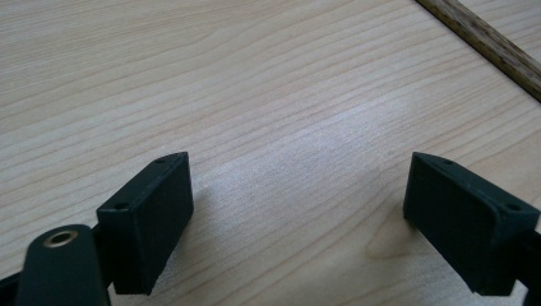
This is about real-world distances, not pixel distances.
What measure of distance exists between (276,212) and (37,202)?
90mm

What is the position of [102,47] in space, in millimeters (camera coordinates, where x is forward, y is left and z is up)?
(143, 87, 55)

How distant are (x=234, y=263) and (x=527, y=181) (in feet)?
0.385

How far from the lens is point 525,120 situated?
0.122m

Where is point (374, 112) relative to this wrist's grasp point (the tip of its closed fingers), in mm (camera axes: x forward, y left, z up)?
(10, -37, 26)

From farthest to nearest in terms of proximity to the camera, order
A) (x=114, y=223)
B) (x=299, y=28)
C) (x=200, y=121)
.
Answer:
(x=299, y=28) > (x=200, y=121) > (x=114, y=223)

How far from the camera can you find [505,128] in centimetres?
12.0

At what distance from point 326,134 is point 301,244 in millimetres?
47

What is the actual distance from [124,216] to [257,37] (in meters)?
0.117

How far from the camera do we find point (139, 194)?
2.57 inches

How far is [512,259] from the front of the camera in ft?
0.200

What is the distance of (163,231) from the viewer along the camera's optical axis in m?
0.072

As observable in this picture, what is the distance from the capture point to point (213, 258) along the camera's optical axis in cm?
9.5

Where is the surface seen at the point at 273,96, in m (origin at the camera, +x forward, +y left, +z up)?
(0.128, -0.001, 0.026)

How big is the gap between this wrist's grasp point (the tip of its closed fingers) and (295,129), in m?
0.019

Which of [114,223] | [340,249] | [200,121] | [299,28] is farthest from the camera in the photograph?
[299,28]

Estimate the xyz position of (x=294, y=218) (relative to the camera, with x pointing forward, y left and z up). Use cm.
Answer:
(10.2, -0.9, -2.4)

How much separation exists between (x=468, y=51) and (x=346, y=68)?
0.216 feet

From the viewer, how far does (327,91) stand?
130mm

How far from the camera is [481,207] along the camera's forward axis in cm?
6.3

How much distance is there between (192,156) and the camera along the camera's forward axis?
11.3 cm

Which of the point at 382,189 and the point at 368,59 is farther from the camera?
the point at 368,59

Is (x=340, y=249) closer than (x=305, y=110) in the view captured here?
Yes

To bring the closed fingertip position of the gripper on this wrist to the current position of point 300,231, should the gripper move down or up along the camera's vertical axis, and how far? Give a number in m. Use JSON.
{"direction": "down", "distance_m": 0.021}

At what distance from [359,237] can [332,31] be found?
10.9cm

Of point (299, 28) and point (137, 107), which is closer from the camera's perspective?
point (137, 107)

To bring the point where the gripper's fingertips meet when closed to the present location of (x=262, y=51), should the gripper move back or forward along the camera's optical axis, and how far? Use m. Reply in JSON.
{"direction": "forward", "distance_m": 0.028}
